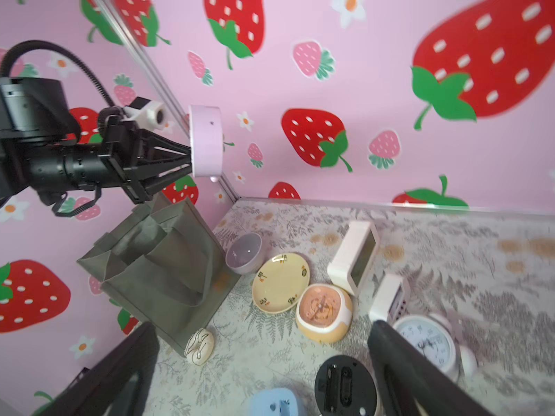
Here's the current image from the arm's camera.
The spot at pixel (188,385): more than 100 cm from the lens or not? Nope
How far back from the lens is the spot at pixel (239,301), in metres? 0.596 m
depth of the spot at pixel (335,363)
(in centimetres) 36.0 cm
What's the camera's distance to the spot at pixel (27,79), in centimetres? 22.6 cm
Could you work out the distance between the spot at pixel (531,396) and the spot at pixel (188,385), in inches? 21.7 in
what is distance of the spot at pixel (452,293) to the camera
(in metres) 0.409 m
